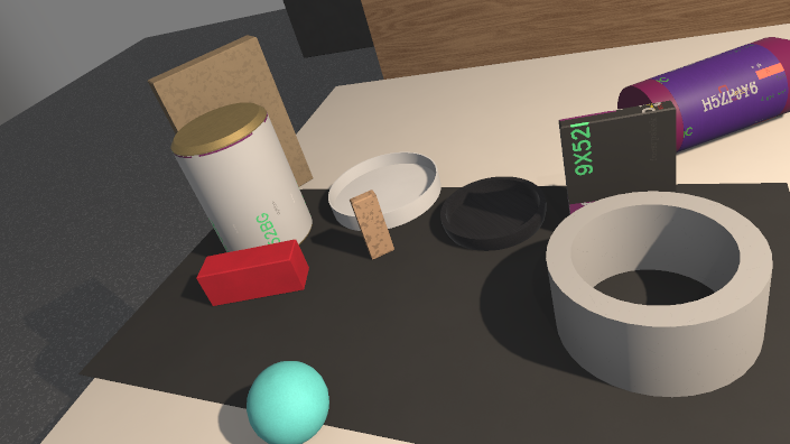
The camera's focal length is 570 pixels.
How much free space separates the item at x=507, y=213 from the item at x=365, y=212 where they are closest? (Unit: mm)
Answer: 39 mm
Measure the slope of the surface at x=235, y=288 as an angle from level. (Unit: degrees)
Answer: 90°
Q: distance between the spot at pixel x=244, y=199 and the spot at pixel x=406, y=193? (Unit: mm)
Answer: 133 mm
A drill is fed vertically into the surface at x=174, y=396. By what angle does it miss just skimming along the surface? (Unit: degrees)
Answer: 88°
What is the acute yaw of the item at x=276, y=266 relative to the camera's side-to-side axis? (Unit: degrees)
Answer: 2°
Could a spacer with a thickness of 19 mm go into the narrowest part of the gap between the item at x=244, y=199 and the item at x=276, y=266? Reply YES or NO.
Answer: NO
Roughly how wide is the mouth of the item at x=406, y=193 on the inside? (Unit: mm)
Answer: 92 mm
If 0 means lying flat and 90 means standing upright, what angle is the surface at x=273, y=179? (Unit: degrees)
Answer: 90°
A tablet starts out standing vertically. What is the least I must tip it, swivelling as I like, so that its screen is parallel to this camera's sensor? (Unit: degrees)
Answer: 34°
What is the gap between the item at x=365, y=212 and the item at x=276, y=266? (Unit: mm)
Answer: 47 mm
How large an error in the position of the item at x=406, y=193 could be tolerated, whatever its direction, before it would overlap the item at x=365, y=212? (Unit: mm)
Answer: 21 mm
